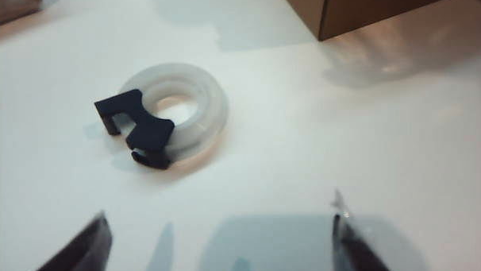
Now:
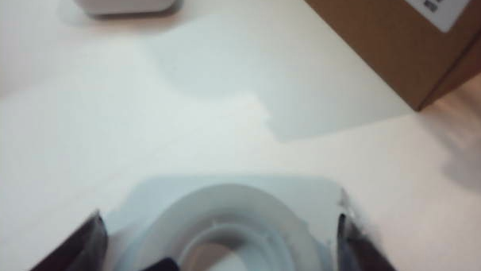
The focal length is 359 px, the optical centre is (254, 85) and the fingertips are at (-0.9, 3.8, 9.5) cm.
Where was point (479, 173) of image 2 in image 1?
[350, 77]
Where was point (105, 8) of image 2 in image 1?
out of view
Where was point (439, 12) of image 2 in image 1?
out of view
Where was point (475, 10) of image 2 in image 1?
out of view
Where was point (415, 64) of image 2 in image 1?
[312, 5]
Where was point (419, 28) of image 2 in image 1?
out of view
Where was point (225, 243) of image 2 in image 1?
[179, 97]
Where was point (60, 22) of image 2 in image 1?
out of view
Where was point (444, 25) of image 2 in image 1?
out of view
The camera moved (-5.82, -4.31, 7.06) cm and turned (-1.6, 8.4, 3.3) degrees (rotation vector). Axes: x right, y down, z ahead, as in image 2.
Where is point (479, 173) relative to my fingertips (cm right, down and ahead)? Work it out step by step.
Match in image 1: (350, 77)
Lens distortion: small
Corrected for the turn = (350, 77) rotated by (1.6, -8.4, -3.3) degrees = (295, 63)
Parallax in x = 295 - 479 = -184 px
Pixels from centre = 295 - 254 = 41 px
Depth = (focal length · move right - pixels from centre · move ahead) / parallax = (359 · (-5.82) - 41 · 7.06) / (-184) = (-2089.38 - 289.46) / (-184) = -2378.84 / (-184) = 12.9 cm
Right of the camera = (x - centre x) · depth / focal length = (479 - 254) · 12.9 / 359 = 8.1 cm
Down from the camera = (y - centre y) · depth / focal length = (173 - 85) · 12.9 / 359 = 3.2 cm
Offset = (right, down, depth) - fingertips = (8.1, 3.2, 12.9) - (-0.9, 3.8, 9.5) = (9.0, -0.6, 3.4) cm
Would the fingertips close on that exact spot? no
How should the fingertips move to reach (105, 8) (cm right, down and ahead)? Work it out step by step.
Match in image 1: out of view, so can't triangulate
Depth ≈ 14.7 cm
Right of the camera = (x - centre x) · depth / focal length = (105 - 254) · 14.7 / 359 = -6.1 cm
Down from the camera = (y - centre y) · depth / focal length = (8 - 85) · 14.7 / 359 = -3.2 cm
Offset = (right, down, depth) - fingertips = (-6.1, -3.2, 14.7) - (-0.9, 3.8, 9.5) = (-5.2, -7.0, 5.2) cm
Would the fingertips close on that exact spot? no
